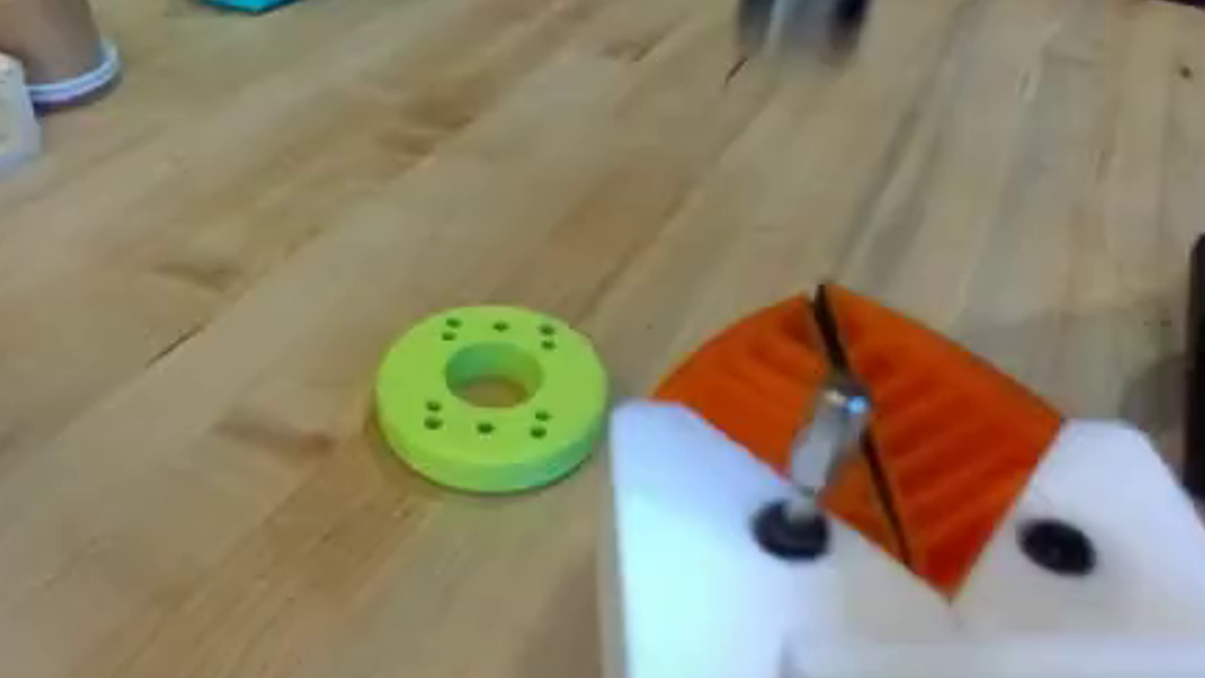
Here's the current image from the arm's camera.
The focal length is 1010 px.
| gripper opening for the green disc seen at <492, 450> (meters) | 0.084 |
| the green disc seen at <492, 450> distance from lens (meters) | 0.360 |
